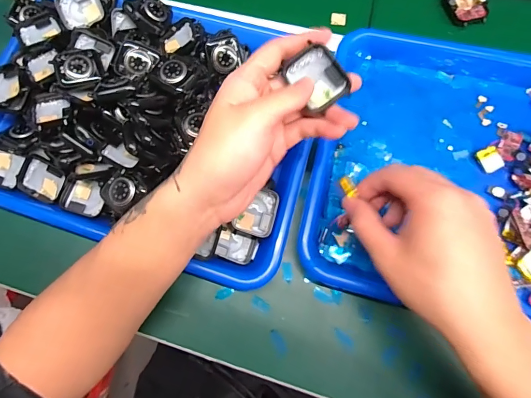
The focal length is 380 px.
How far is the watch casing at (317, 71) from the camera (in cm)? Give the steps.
Endpoints: (298, 54), (333, 105)
True size ≈ 4.5 cm
Size in the image = √((333 − 298)² + (105 − 54)²) = 62 px
Depth = focal length × true size ÷ size in the image = 380 × 4.5 ÷ 62 = 27.6 cm
